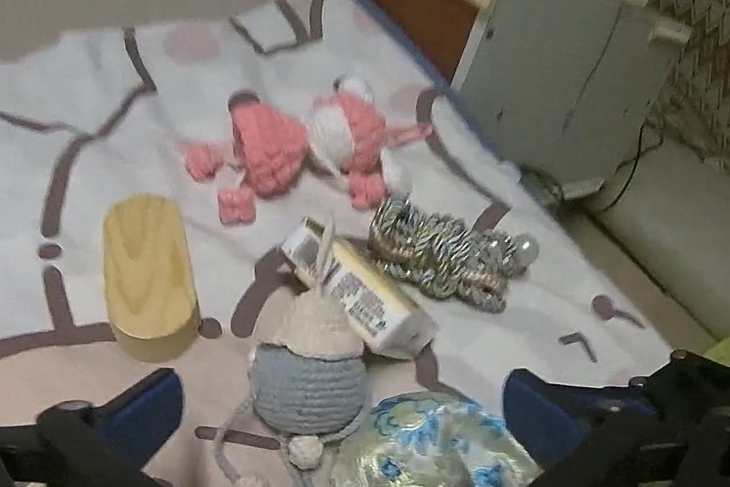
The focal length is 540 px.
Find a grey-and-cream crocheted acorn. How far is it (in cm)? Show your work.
Pixel: (307, 373)
Edge pixels: (251, 353), (367, 394)
Size in pixels = √((367 − 251)² + (394 − 353)²) = 123 px
Real size ≈ 5.1 cm
Depth = focal length × real size / size in pixels = 540 × 5.1 / 123 = 22.4 cm
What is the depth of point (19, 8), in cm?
46.1
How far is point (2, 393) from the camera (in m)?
0.200
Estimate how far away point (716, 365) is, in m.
0.182
